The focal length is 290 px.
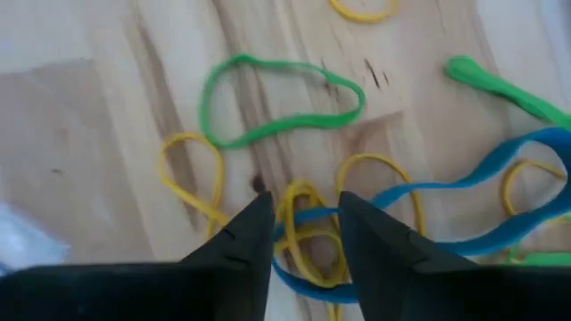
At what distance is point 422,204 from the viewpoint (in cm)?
13.7

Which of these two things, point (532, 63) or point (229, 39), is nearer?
point (229, 39)

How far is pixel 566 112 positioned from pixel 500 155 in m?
0.052

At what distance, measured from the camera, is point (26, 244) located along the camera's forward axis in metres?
0.111

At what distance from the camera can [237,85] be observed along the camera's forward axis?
126 mm

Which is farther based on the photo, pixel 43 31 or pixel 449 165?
pixel 449 165

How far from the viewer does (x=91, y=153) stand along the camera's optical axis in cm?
11.6

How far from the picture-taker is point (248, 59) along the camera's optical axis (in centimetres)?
12.7

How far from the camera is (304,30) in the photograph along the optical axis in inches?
5.18

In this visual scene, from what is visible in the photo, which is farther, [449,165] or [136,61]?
[449,165]

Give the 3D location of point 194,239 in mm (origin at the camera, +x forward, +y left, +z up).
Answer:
(121, 38, -34)

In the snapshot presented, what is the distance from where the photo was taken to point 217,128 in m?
0.124

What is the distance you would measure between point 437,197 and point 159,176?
127mm

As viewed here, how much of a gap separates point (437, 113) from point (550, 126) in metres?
0.054

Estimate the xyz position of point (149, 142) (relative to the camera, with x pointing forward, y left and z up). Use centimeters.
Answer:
(12.0, 5.6, 0.7)

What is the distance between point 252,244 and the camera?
0.066m

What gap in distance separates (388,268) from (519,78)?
5.60 inches
